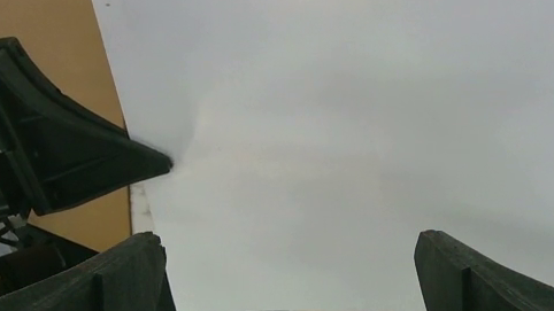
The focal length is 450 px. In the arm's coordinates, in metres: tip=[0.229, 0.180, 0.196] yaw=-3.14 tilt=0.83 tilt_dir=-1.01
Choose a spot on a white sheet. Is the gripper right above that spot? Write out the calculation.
White sheet: pixel (359, 77)
Where the gripper would land: (435, 165)
Gap right in the picture ≈ -0.046 m
Gap up in the picture ≈ 0.058 m
Picture right, in the arm's axes = (cos(yaw), sin(yaw)) = (cos(-3.14), sin(-3.14)) = (-1.000, -0.002)
Picture up, in the arm's axes = (-sin(yaw), cos(yaw)) = (0.002, -1.000)
Move = gap right × picture right + gap up × picture up = -0.046 × (-1.000, -0.002) + 0.058 × (0.002, -1.000) = (0.046, -0.058) m
Goal = tip + move = (0.229, 0.180) + (0.046, -0.058) = (0.275, 0.122) m
Length of the move = √(0.046² + (-0.058)²) = 0.074 m
Lined up (within 0.02 m)? 0.074 ≥ 0.02, so no
